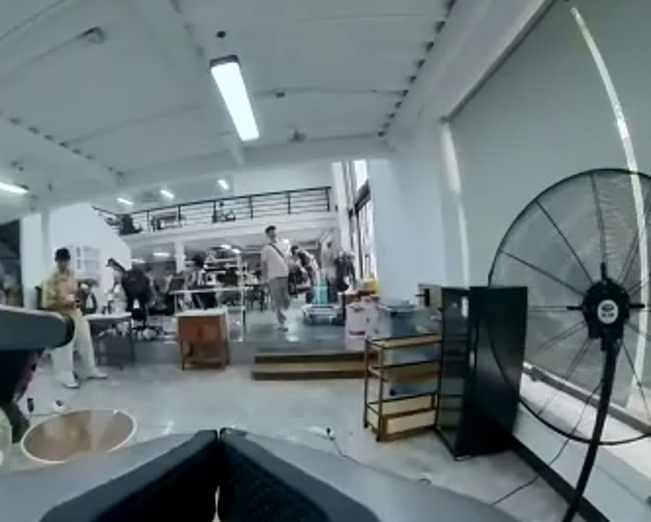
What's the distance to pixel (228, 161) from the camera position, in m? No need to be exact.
Its depth is about 3.79 meters.
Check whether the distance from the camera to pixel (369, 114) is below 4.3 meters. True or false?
True.
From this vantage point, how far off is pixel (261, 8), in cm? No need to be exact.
Estimated at 166 centimeters.
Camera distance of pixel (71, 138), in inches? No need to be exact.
93 inches from the camera.
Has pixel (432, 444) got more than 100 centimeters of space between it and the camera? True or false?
True.
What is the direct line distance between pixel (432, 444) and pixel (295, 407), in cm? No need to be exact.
They're about 120 centimeters apart.
